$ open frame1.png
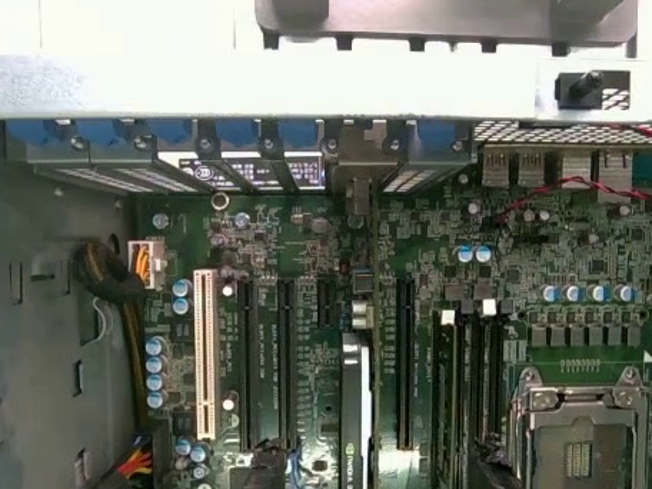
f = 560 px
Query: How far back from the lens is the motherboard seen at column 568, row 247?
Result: Roughly 29.3 cm.
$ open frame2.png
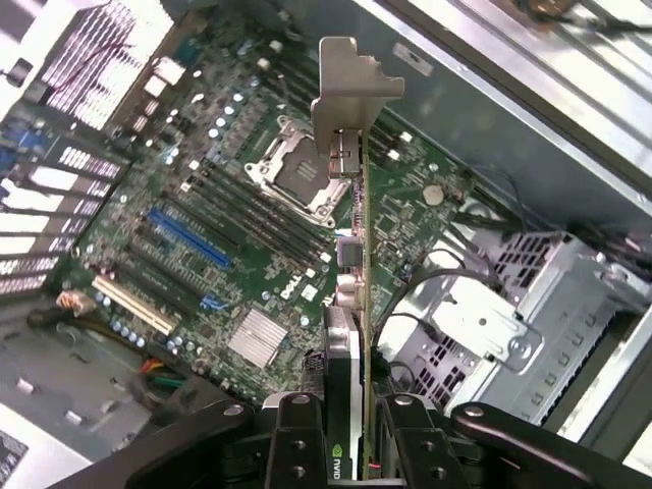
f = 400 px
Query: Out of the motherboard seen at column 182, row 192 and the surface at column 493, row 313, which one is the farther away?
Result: The motherboard seen at column 182, row 192.
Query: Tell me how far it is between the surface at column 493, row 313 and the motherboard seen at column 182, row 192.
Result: Roughly 29.7 cm.
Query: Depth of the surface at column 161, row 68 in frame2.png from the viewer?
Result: Roughly 35.4 cm.
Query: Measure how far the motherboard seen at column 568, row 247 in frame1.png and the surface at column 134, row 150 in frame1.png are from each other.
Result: Roughly 22.1 cm.
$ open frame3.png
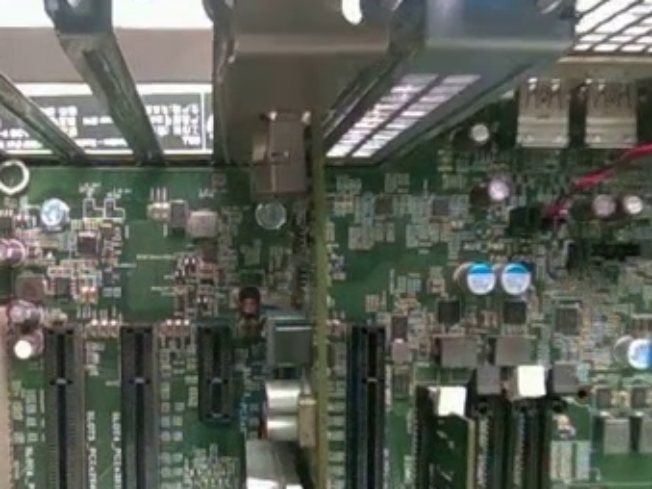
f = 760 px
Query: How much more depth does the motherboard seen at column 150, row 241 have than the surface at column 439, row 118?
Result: Roughly 5.0 cm.
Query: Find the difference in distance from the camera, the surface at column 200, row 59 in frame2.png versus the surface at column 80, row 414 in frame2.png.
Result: Roughly 10.8 cm.
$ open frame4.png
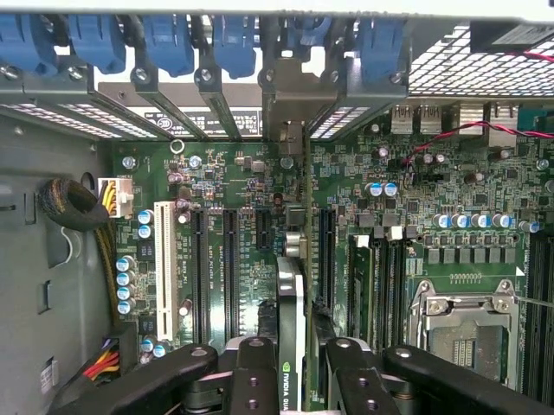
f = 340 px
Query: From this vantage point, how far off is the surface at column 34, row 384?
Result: Roughly 15.3 cm.
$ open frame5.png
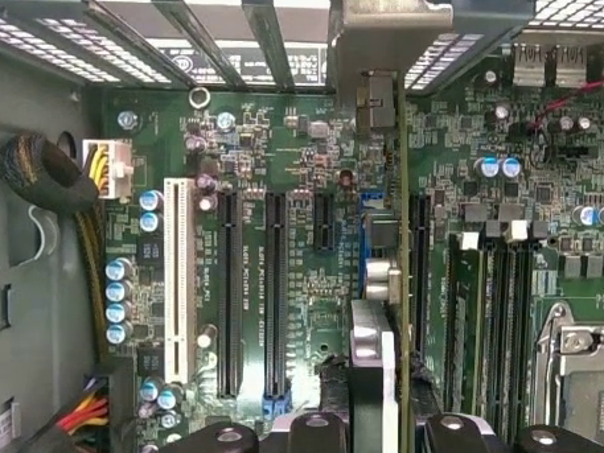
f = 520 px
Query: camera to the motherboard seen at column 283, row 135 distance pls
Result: Roughly 22.8 cm.
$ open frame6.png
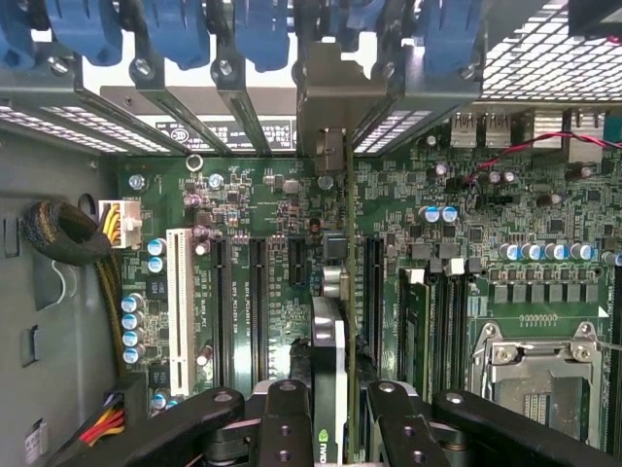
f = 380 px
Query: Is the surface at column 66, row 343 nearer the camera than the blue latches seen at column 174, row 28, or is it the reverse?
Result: The blue latches seen at column 174, row 28.
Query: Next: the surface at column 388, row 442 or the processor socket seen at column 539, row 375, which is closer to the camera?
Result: The surface at column 388, row 442.
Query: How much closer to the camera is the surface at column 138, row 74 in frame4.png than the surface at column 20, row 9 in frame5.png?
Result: 2.1 cm.
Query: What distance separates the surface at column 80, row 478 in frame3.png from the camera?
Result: Roughly 19.7 cm.
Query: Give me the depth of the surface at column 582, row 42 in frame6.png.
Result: Roughly 11.1 cm.
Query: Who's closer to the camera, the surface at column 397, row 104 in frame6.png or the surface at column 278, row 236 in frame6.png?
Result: The surface at column 397, row 104 in frame6.png.
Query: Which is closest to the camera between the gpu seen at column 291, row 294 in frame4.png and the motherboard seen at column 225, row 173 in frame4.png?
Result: The gpu.
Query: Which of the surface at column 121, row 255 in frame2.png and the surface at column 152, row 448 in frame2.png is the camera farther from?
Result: The surface at column 121, row 255 in frame2.png.
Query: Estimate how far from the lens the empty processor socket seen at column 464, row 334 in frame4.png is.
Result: Roughly 22.8 cm.
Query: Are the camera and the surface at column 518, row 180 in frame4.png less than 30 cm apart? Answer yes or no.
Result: Yes.
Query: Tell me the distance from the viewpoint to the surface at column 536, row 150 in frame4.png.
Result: Roughly 22.5 cm.
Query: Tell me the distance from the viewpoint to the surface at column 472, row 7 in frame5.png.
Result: Roughly 11.6 cm.
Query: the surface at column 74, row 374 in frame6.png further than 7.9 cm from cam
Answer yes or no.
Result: Yes.
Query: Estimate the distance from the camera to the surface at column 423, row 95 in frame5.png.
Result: Roughly 22.2 cm.
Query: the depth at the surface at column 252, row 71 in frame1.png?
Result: Roughly 14.4 cm.
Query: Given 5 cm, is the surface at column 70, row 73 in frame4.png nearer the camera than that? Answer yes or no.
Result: No.
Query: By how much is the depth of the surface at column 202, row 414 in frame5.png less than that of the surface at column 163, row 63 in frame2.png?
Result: 11.5 cm.
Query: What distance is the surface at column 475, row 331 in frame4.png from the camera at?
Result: Roughly 22.8 cm.
